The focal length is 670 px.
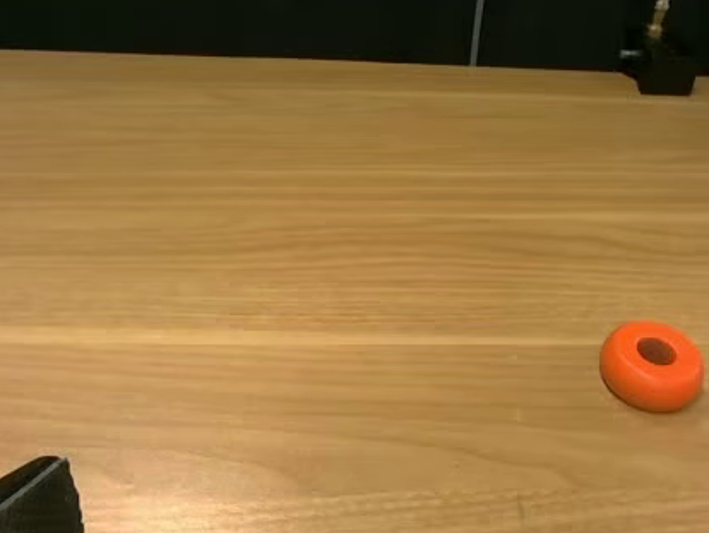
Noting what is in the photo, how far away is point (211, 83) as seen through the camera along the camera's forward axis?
1.772 ft

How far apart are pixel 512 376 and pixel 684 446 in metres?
0.074

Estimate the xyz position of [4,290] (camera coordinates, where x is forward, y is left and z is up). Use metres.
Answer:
(0.333, 0.170, -0.012)

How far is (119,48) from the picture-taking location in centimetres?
66.6

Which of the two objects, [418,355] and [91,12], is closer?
[418,355]

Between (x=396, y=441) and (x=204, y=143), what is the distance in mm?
273

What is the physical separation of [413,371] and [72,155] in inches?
10.99

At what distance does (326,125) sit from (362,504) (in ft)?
1.007

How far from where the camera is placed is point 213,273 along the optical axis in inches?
13.74

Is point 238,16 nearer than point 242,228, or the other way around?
point 242,228

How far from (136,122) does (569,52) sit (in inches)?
17.21

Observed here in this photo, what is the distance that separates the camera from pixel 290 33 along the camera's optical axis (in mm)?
663

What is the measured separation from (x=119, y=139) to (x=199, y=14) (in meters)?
0.246

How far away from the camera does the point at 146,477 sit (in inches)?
9.92

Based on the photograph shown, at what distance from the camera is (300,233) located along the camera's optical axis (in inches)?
14.89

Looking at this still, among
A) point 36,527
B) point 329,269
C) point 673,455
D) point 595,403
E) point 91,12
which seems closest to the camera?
point 36,527

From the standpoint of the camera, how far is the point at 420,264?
35.9 centimetres

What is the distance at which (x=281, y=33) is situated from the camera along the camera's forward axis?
66.3 centimetres

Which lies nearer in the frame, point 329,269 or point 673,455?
point 673,455

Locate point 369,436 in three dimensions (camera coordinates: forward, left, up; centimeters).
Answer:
(26.9, -0.6, -6.8)

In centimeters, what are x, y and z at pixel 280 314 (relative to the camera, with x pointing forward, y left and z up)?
(32.5, 3.5, -2.3)

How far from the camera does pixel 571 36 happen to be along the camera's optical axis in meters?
0.663

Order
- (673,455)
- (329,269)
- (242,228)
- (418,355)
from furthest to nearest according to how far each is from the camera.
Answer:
1. (242,228)
2. (329,269)
3. (418,355)
4. (673,455)
